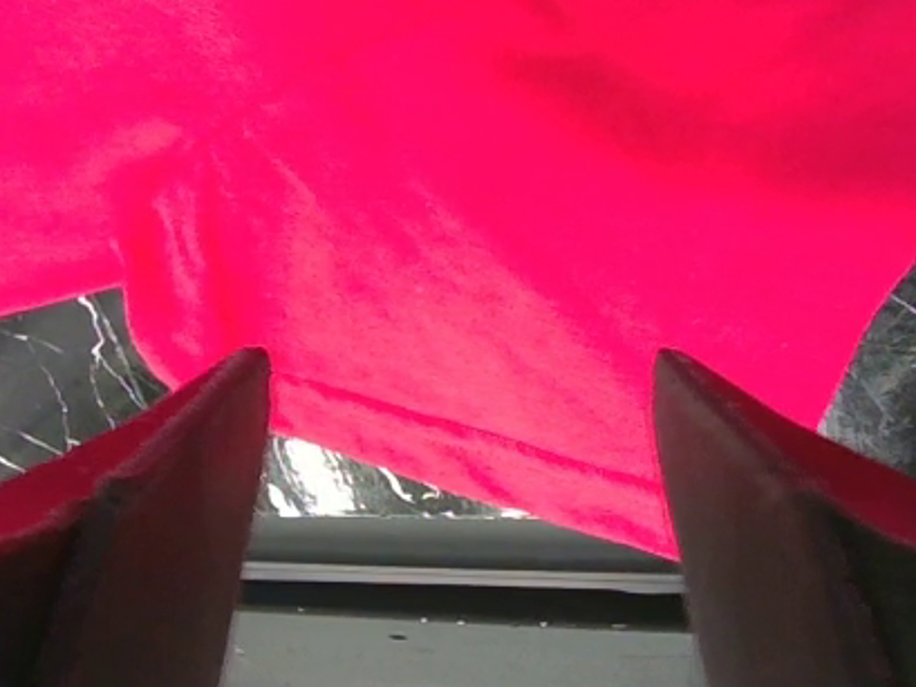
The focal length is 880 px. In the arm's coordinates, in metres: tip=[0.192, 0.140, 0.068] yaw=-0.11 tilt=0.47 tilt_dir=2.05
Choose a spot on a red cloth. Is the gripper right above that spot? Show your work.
Red cloth: pixel (462, 63)
Going straight down, the gripper lands at: (530, 227)
Offset right in the picture: about -0.015 m
Offset up in the picture: about 0.037 m
Picture right, in the arm's axes = (cos(yaw), sin(yaw)) = (cos(-0.11), sin(-0.11)) = (0.994, -0.110)
Picture up, in the arm's axes = (-sin(yaw), cos(yaw)) = (0.110, 0.994)
Move = offset right * picture right + offset up * picture up = -0.015 * (0.994, -0.110) + 0.037 * (0.110, 0.994) = (-0.011, 0.038) m
Target = tip + move = (0.192, 0.140) + (-0.011, 0.038) = (0.181, 0.178) m
Length of the move = sqrt((-0.011)^2 + 0.038^2) = 0.040 m
Lined up (within 0.02 m)? 0.040 >= 0.02, so no
